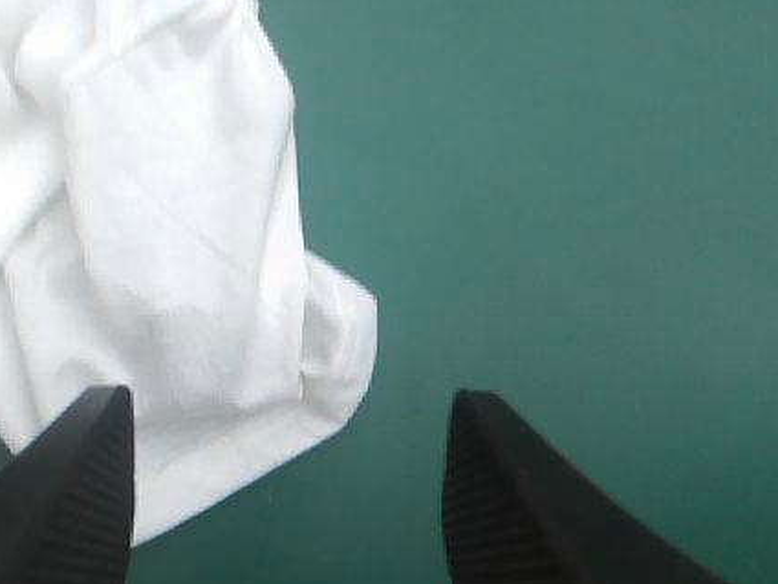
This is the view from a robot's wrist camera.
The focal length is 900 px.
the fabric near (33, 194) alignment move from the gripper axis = left 0.085 m; down 0.027 m
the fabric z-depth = 0.302 m
